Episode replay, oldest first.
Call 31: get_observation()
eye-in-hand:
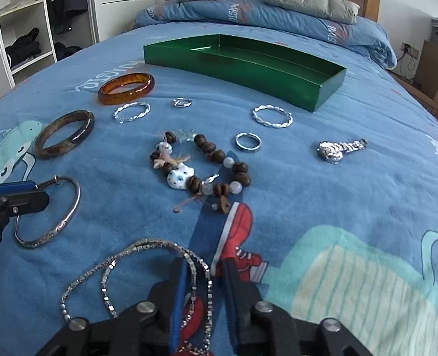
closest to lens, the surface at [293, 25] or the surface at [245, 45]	the surface at [245, 45]
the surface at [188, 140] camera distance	0.18 m
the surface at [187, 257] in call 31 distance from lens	0.11 m
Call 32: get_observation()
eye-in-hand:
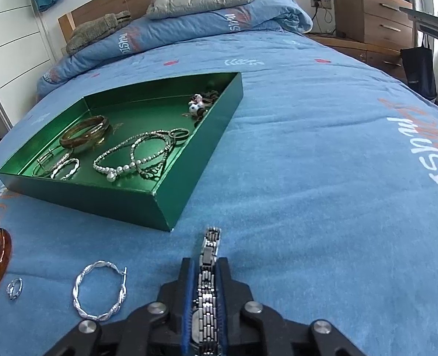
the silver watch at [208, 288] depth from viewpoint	0.09 m
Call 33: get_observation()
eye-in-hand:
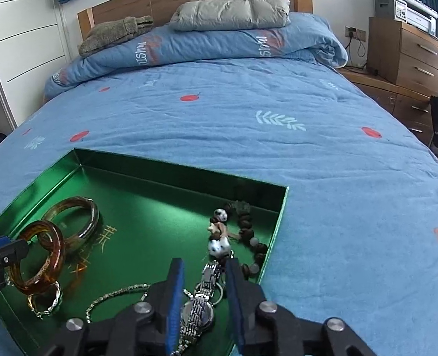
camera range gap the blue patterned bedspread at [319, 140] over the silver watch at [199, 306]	0.19 m
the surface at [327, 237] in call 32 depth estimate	0.12 m
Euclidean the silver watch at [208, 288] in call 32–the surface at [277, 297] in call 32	0.03 m
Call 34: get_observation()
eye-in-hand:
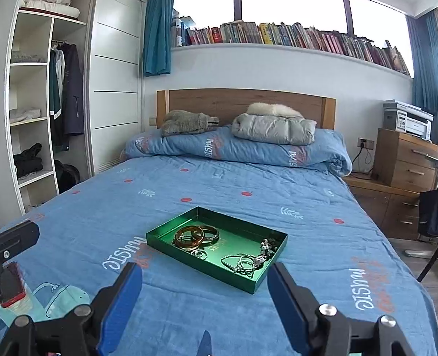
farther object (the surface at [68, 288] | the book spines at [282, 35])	the book spines at [282, 35]
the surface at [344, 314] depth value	0.33 m
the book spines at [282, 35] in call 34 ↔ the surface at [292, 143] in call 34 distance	1.06 m
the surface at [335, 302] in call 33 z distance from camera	0.13 m
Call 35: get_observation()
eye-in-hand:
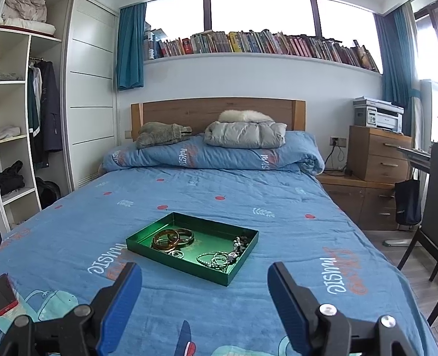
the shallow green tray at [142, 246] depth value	0.53 m
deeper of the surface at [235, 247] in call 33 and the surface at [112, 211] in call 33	the surface at [112, 211] in call 33
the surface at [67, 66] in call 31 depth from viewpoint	0.48 m
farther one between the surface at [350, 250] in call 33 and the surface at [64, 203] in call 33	the surface at [64, 203] in call 33
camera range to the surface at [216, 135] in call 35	1.48 m
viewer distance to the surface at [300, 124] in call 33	0.37 m
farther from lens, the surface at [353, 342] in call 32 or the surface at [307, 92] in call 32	the surface at [307, 92] in call 32
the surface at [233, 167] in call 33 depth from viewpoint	0.27 m
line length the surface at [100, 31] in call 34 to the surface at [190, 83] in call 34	0.95 m
